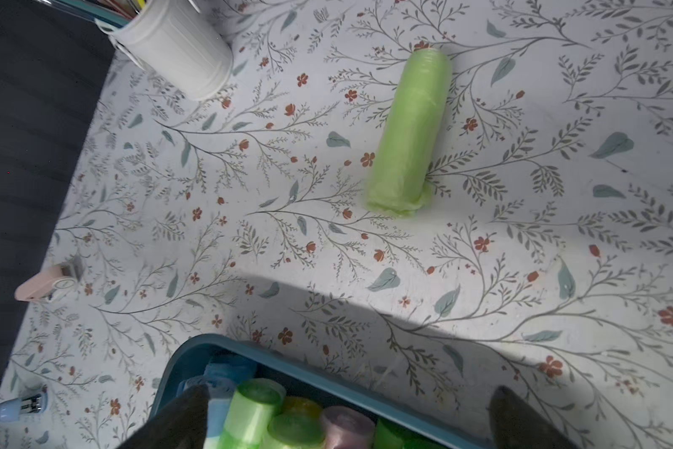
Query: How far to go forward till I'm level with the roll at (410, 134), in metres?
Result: ~0.206 metres.
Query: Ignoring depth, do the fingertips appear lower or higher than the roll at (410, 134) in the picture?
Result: Lower.
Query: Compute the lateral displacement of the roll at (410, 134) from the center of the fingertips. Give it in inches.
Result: 2.0 inches to the right.
